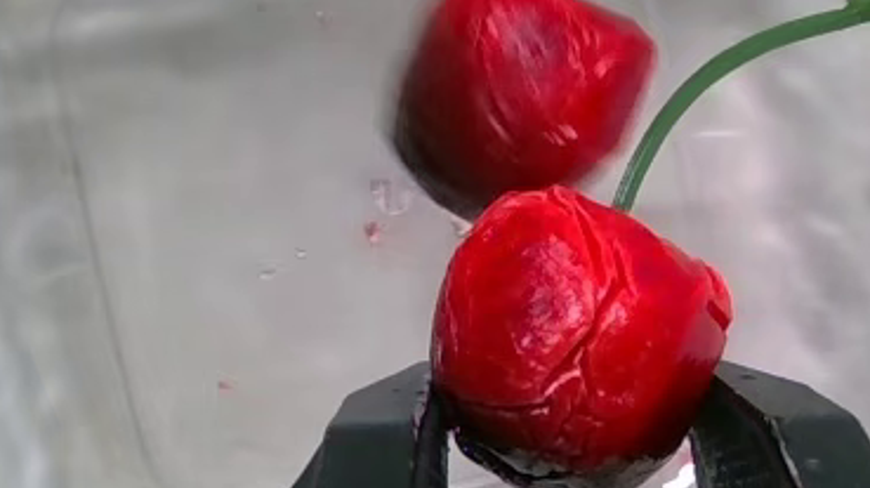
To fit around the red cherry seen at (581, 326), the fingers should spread 2.7 cm.
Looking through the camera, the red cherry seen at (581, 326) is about 8.3 cm away.
